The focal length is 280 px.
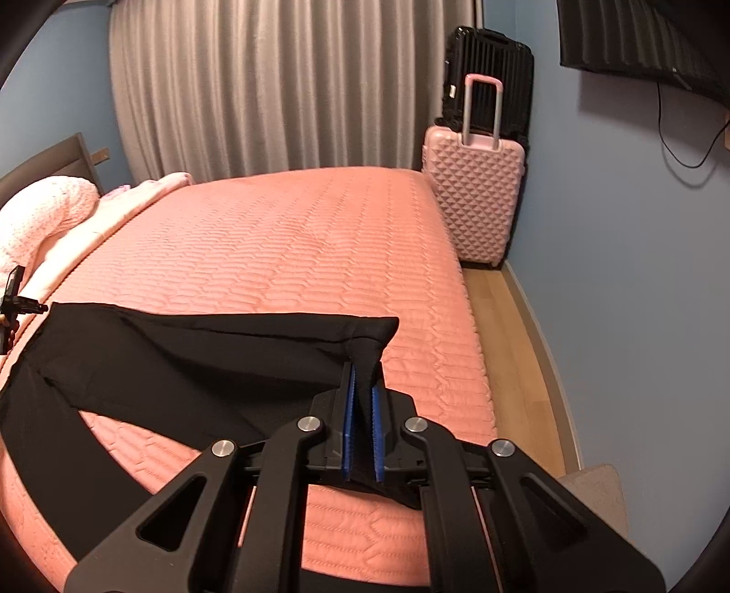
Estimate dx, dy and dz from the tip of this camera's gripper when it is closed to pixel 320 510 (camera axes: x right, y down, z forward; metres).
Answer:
(-0.038, 0.141, 0.056)

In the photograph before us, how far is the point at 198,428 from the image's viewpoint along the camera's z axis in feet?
0.770

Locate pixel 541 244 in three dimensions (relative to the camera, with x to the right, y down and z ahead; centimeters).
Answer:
(64.8, -19.7, 87.7)

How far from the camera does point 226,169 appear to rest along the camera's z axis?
53.73 inches

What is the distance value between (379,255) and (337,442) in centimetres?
42.2

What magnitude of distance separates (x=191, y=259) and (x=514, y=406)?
0.937 m

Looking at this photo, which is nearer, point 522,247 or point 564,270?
point 564,270

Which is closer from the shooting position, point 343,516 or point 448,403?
point 343,516

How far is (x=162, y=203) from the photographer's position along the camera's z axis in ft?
2.810

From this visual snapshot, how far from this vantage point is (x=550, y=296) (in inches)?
32.44

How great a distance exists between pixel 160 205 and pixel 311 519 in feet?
3.747

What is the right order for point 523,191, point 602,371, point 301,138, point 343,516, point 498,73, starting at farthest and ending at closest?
point 301,138 → point 523,191 → point 498,73 → point 602,371 → point 343,516

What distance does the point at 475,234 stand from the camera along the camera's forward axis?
3.719 feet

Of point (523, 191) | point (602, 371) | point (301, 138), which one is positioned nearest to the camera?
point (602, 371)

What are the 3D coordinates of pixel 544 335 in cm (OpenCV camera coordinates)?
(62.9, 13.3, 84.3)

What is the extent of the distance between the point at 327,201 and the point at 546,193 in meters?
0.767

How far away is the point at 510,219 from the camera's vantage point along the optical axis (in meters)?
1.058

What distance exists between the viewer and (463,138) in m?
0.899

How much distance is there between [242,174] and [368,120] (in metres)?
0.771

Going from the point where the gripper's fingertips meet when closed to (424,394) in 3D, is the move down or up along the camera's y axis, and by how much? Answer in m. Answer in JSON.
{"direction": "down", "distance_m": 0.062}

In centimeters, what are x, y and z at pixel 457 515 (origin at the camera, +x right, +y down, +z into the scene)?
(2.0, 4.6, 4.5)

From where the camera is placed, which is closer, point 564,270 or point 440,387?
point 440,387

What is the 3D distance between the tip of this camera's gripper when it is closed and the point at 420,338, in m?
0.218

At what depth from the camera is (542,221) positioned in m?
0.861

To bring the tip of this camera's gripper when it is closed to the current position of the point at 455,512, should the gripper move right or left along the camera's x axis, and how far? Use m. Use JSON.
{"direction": "right", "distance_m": 0.018}

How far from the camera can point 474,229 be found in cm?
111.8

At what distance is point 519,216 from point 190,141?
181.6cm
